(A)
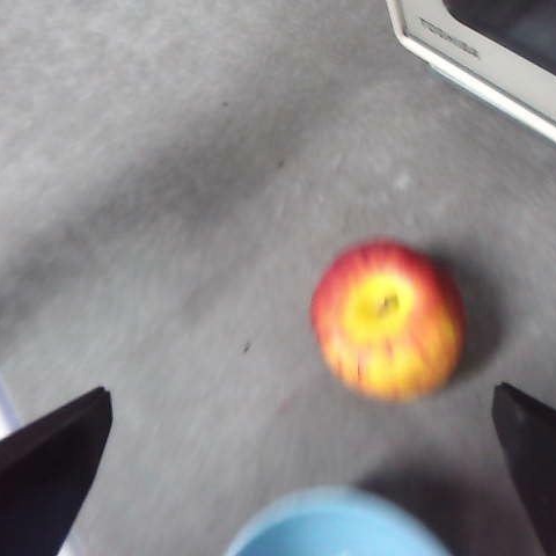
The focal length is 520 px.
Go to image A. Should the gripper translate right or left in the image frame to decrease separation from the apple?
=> right
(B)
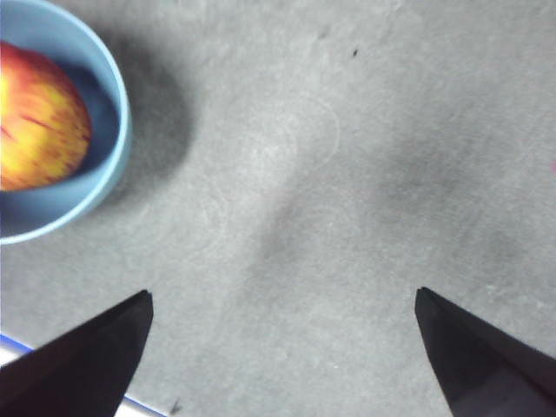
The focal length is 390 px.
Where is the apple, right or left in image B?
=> left
